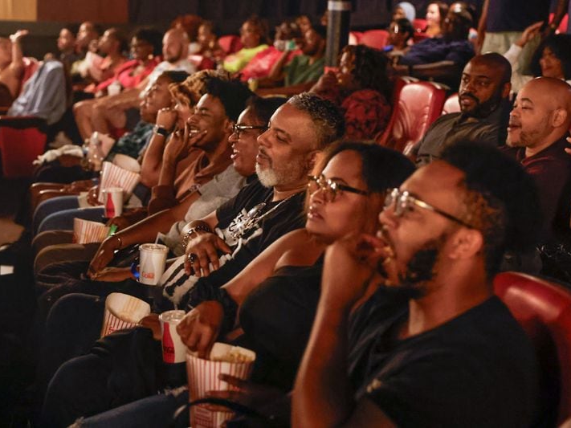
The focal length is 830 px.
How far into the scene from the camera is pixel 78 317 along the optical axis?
2.48 meters

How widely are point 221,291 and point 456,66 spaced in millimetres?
4081

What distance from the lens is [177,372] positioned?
1.95m

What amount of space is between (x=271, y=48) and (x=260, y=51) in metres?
0.14

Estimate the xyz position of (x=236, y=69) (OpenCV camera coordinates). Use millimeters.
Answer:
(-476, -1403, 8089)

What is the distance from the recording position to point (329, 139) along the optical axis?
244 centimetres

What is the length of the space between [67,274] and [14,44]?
16.2 feet

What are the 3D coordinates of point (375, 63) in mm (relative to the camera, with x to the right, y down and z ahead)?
(470, -785, 4349)

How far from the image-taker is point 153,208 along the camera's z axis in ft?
10.6

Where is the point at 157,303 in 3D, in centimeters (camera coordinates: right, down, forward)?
(-39, 27, 251)

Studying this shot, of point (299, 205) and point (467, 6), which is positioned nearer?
point (299, 205)

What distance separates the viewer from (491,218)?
4.43ft

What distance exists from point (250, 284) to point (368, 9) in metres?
9.99

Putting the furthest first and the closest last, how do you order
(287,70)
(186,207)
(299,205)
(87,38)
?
(87,38) > (287,70) > (186,207) > (299,205)

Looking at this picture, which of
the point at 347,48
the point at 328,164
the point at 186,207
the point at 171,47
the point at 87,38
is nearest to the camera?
the point at 328,164

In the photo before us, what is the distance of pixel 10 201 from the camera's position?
19.0 feet

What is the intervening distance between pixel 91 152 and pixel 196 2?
315 inches

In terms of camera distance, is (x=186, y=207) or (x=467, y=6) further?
(x=467, y=6)

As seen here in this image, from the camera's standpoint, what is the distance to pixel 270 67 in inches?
301

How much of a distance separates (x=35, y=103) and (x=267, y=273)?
5042mm

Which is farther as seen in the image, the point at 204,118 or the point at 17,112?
the point at 17,112

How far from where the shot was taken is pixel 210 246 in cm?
234

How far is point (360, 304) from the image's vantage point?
1653 mm
